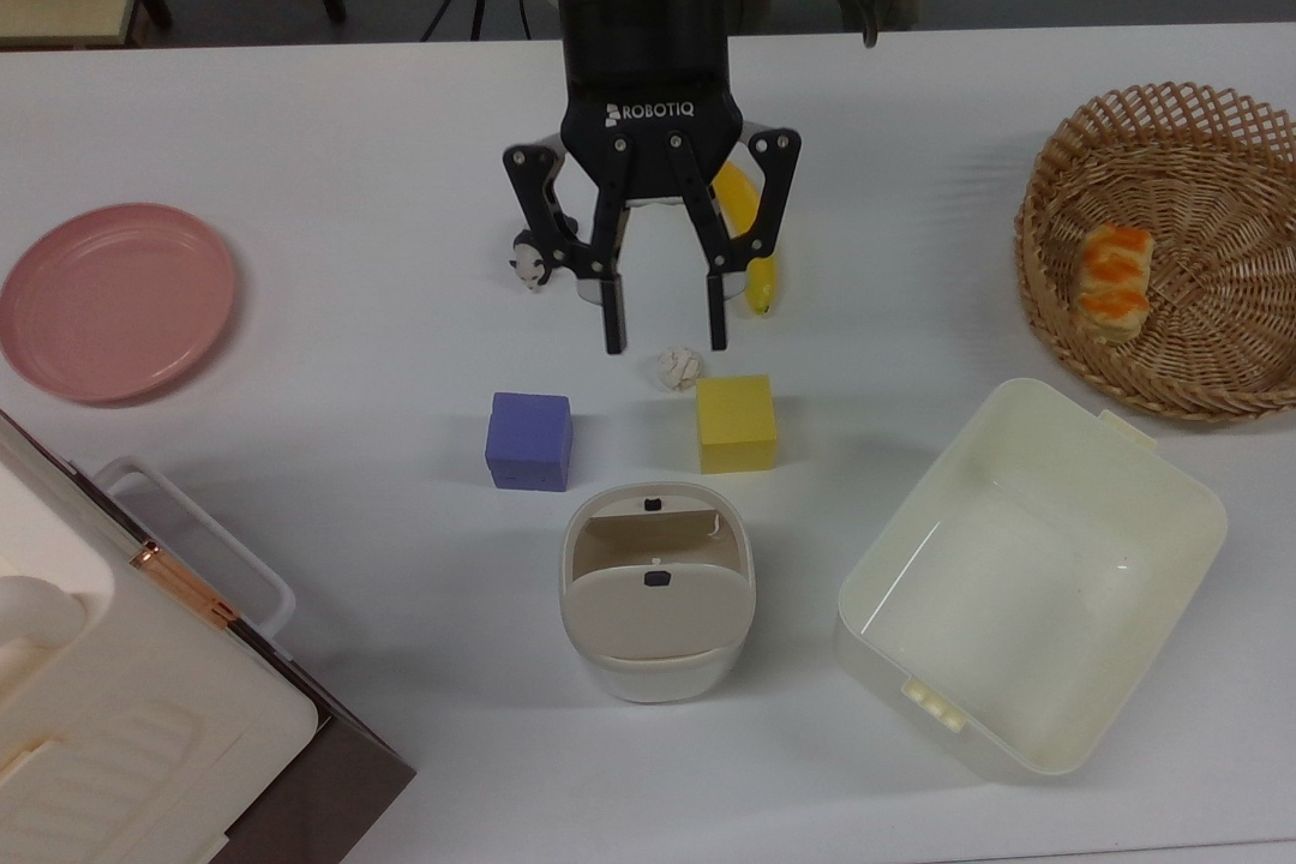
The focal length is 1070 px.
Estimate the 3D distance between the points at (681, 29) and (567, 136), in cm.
7.4
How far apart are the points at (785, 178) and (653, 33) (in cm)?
8.6
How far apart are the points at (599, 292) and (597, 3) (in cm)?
13.0
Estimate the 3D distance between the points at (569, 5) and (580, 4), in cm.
0.8
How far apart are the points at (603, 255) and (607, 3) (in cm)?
11.1
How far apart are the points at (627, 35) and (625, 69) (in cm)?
1.3
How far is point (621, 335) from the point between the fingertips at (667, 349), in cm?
2.4
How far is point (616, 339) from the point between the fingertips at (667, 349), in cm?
2.6
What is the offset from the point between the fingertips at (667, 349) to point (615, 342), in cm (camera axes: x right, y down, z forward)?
-2.5, -0.3, -1.0
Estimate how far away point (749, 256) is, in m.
0.500
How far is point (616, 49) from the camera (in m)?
0.450
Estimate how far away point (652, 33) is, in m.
0.447
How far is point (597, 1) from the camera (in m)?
0.447
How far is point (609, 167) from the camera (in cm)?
48.3
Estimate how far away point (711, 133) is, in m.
0.481
